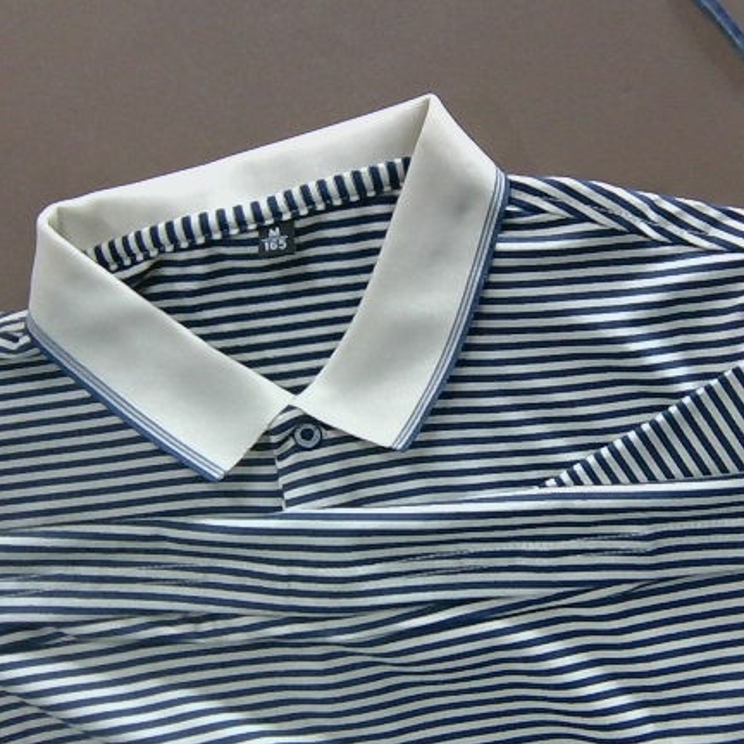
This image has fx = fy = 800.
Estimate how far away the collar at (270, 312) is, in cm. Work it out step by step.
Physical size ≈ 16.9 cm
Endpoints: (69, 372), (492, 248)
Size in the image = √((492 − 69)² + (372 − 248)²) = 441 px
Distance from the camera = focal length × physical size ÷ size in the image = 800 × 16.9 ÷ 441 = 30.7 cm
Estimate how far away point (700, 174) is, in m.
0.31
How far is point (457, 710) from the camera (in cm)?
32.0
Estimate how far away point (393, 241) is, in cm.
30.8
